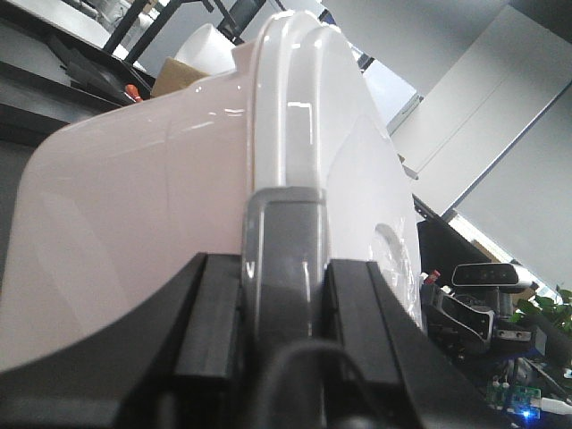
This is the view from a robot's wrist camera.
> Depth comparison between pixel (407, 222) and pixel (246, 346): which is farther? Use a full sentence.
Of pixel (407, 222) and pixel (246, 346), the camera is farther from pixel (407, 222).
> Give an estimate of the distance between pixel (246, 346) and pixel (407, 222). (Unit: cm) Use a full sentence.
In the real scene, pixel (246, 346) and pixel (407, 222) are separated by 16.8 centimetres, point to point.
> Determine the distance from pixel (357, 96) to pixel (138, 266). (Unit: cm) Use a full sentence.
distance from pixel (357, 96) to pixel (138, 266) is roughly 10.8 centimetres
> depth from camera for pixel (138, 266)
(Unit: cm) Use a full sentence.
Looking through the camera, pixel (138, 266) is about 14.7 centimetres away.
